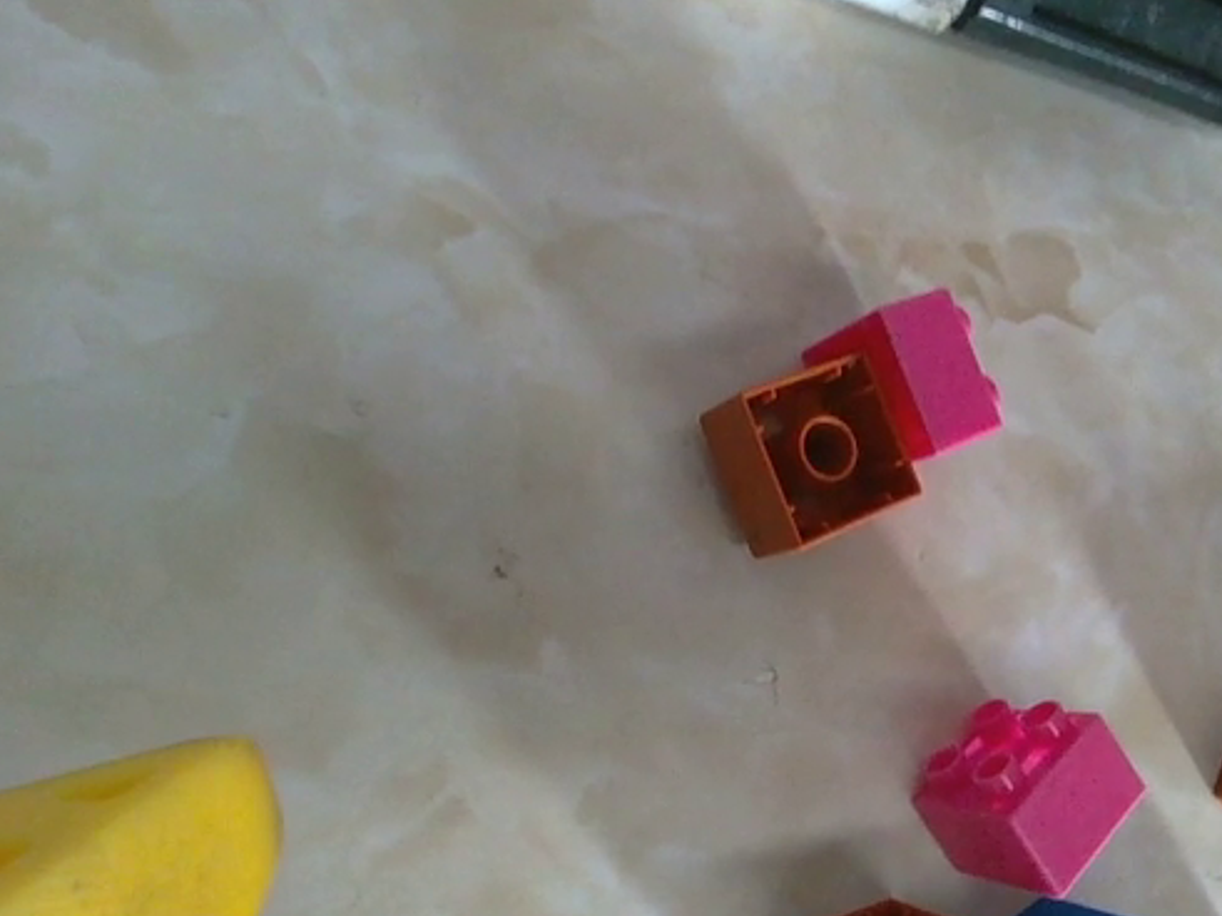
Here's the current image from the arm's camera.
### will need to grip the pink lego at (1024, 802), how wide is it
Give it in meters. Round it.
0.04

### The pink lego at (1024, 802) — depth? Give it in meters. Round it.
0.18

